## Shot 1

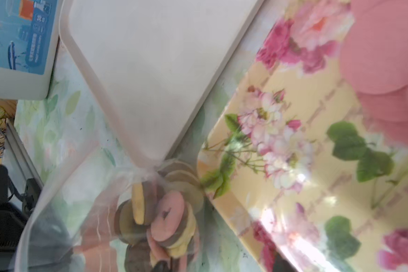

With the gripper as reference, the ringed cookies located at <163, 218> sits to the left.
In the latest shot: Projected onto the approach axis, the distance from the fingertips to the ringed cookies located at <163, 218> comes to 0.050 metres.
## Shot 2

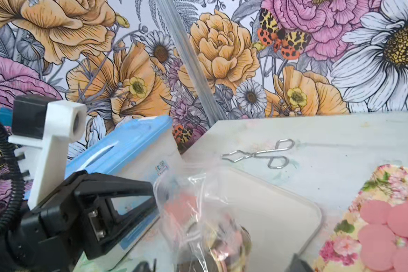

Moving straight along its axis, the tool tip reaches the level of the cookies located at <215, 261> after 0.081 metres.
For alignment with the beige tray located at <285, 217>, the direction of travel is right.
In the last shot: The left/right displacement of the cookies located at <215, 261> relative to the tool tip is 0.007 metres left.
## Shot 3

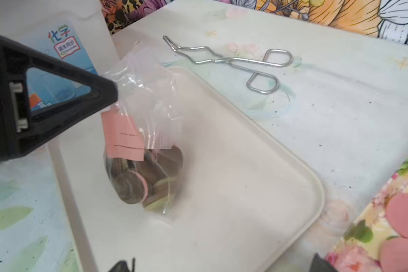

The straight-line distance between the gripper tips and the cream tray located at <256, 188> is 0.152 metres.
